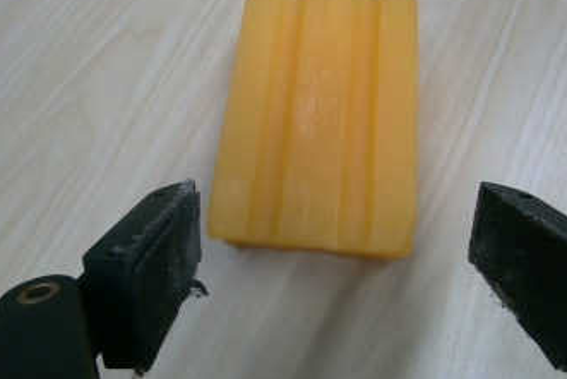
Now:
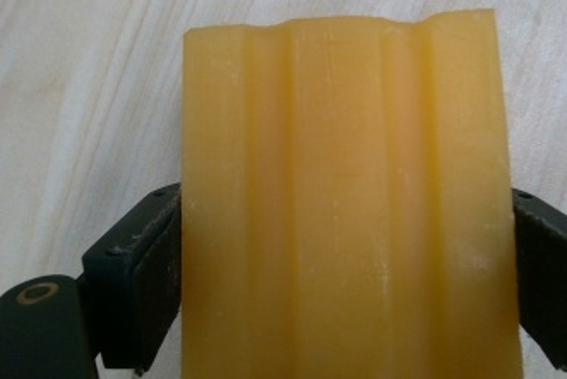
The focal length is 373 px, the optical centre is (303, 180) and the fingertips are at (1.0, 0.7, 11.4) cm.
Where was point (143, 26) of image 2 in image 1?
out of view
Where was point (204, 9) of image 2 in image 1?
out of view
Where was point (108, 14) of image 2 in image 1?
out of view
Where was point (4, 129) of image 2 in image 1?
[117, 55]
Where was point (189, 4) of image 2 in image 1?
out of view
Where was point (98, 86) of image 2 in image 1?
[184, 33]
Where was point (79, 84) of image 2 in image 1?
[172, 31]
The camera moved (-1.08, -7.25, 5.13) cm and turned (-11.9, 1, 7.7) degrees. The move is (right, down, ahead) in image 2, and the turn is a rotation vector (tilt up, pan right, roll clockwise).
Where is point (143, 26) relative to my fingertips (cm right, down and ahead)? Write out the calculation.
Match in image 1: out of view, so can't triangulate
Depth by eye ≈ 12.0 cm
Right of the camera = (x − centre x) × depth ÷ focal length = (143 − 303) × 12.0 ÷ 373 = -5.1 cm
Down from the camera = (y − centre y) × depth ÷ focal length = (26 − 180) × 12.0 ÷ 373 = -5.0 cm
Offset = (right, down, depth) − fingertips = (-5.1, -5.0, 12.0) − (1.0, 0.7, 11.4) = (-6.1, -5.7, 0.6) cm
Would the fingertips close on that exact spot? no
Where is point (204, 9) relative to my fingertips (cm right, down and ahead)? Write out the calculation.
Match in image 1: out of view, so can't triangulate
Depth by eye ≈ 11.9 cm
Right of the camera = (x − centre x) × depth ÷ focal length = (204 − 303) × 11.9 ÷ 373 = -3.2 cm
Down from the camera = (y − centre y) × depth ÷ focal length = (9 − 180) × 11.9 ÷ 373 = -5.5 cm
Offset = (right, down, depth) − fingertips = (-3.2, -5.5, 11.9) − (1.0, 0.7, 11.4) = (-4.2, -6.2, 0.5) cm
Would the fingertips close on that exact spot? no
